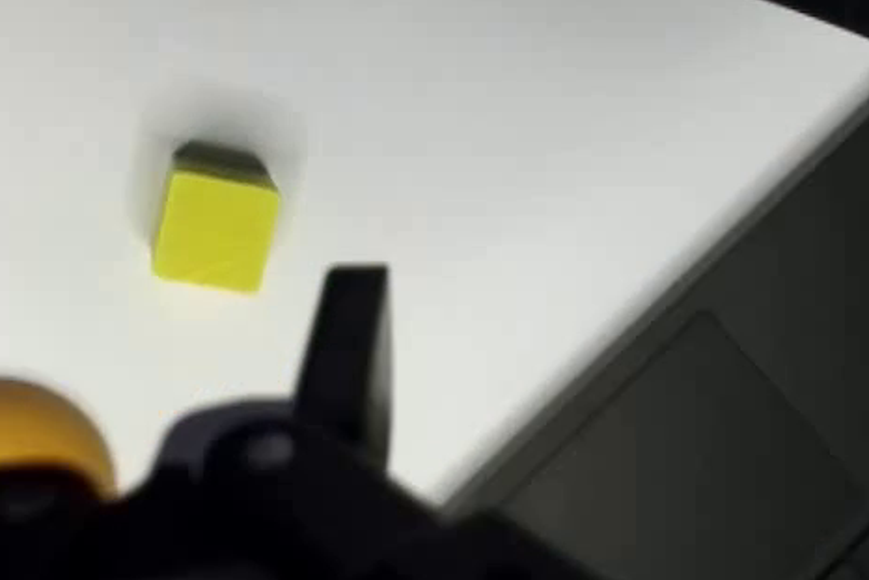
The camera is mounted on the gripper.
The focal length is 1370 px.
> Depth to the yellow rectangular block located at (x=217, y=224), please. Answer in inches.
15.1 inches
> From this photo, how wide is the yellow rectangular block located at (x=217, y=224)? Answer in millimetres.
31 millimetres
